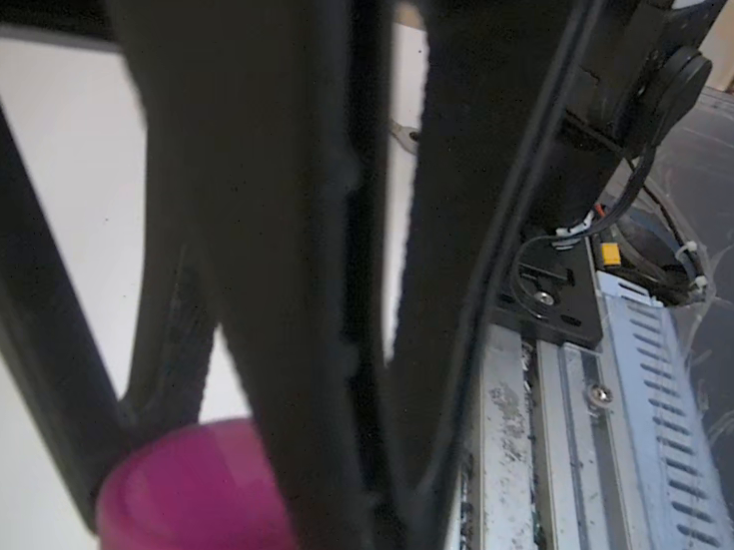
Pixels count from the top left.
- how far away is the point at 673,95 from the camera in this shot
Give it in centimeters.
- The camera is 34.2 cm from the point at 673,95.
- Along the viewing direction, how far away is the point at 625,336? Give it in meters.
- Close to 0.387 m.
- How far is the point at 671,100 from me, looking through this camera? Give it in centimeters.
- That's 34.4 cm.
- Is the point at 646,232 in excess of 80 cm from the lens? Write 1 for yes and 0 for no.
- 0
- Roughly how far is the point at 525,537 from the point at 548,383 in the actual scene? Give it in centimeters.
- 8.2 cm
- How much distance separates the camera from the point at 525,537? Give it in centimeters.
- Roughly 28.6 cm.
